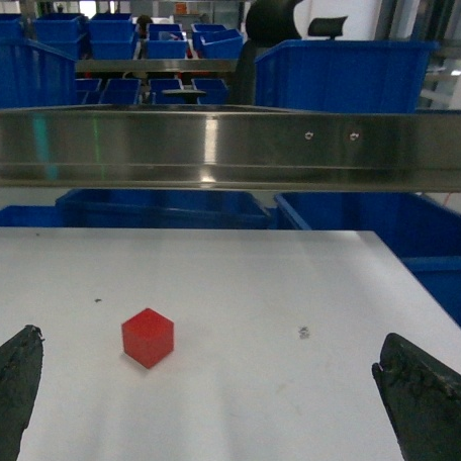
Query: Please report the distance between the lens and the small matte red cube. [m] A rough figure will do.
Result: 0.36 m
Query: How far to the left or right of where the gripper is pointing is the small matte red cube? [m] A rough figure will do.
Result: Left 0.04 m
